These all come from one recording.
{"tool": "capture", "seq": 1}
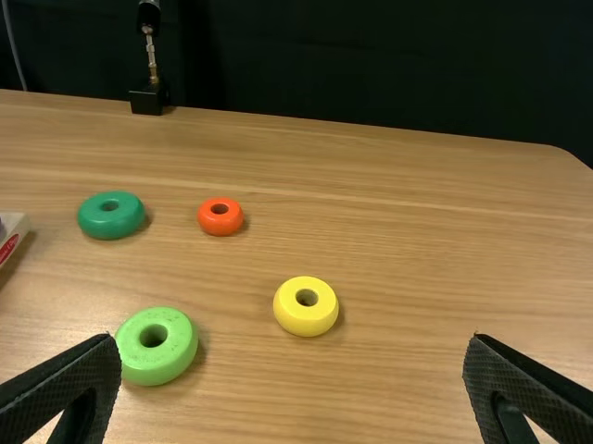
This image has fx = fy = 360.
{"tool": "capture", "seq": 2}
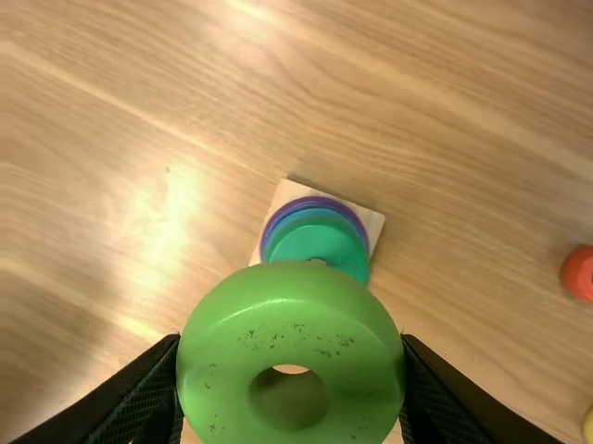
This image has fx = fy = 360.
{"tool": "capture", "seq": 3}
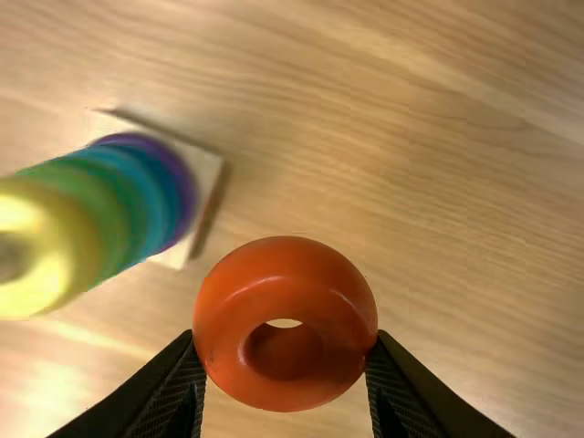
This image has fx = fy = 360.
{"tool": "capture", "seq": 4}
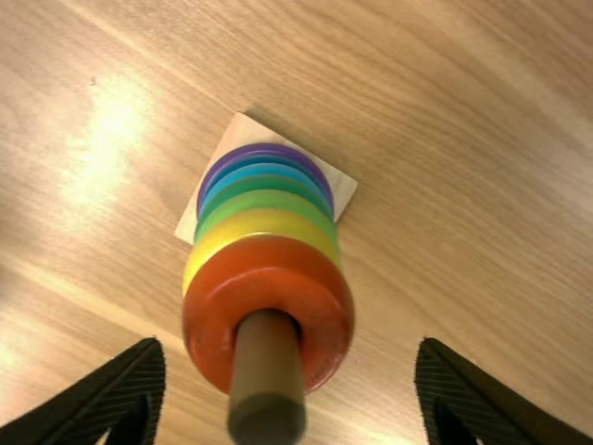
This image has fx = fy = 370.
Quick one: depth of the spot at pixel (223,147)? About 20.9 cm.
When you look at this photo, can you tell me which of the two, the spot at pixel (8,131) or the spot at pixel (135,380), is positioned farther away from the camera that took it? The spot at pixel (8,131).
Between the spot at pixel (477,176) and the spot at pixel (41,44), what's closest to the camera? The spot at pixel (41,44).
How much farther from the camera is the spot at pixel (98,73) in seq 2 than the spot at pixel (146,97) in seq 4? 6.6 cm.
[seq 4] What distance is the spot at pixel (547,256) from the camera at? About 26.7 cm.
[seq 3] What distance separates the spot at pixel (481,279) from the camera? About 27.2 cm.
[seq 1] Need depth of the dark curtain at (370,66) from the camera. About 63.6 cm.
